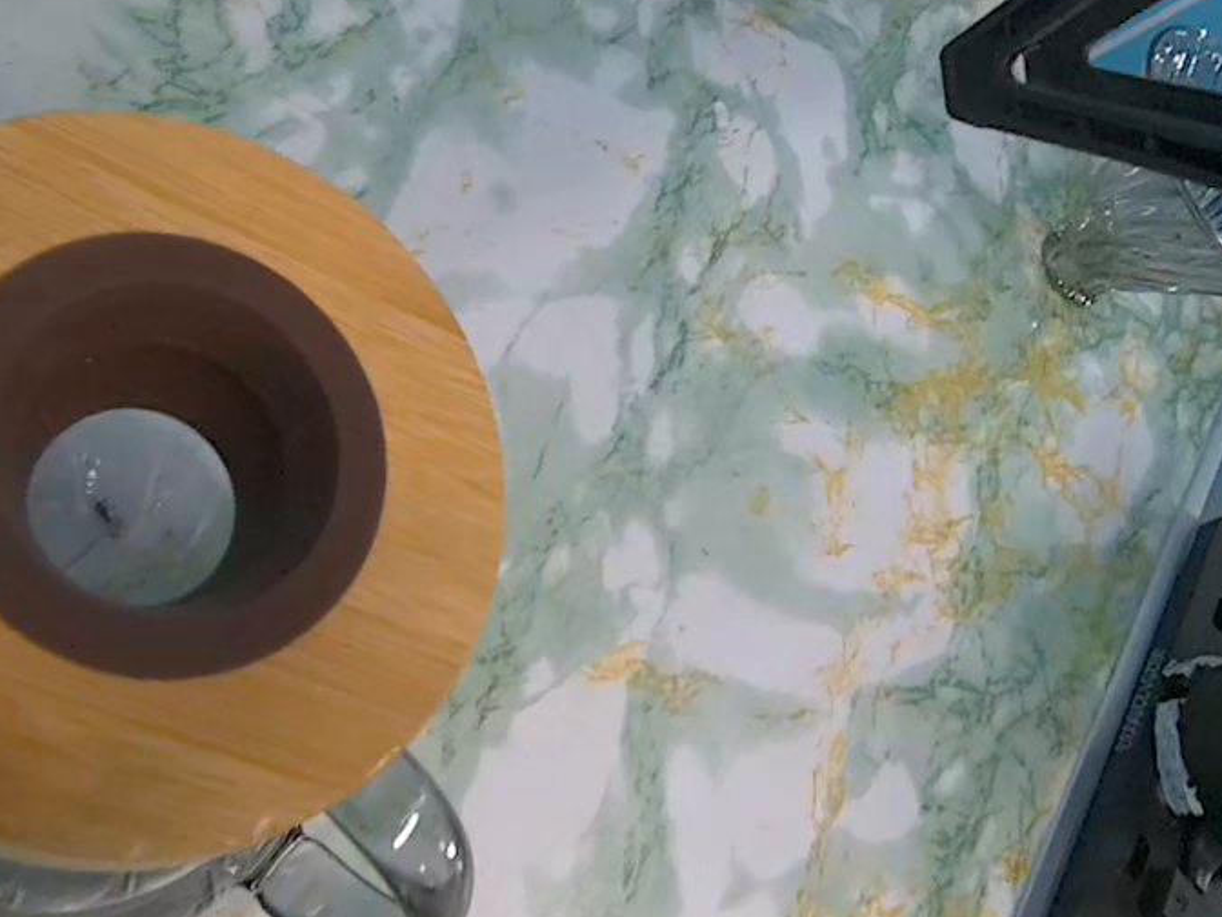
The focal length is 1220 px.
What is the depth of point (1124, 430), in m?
0.482
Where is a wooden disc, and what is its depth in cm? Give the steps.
Pixel: (62, 761)
Edges: (112, 115), (112, 868)
Size in the image = 868 - 115 = 753 px
True size: about 9.8 cm
Depth = focal length * true size / size in the image = 1220 * 9.8 / 753 = 15.9 cm
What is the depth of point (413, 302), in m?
0.197
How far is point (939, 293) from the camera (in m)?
0.452
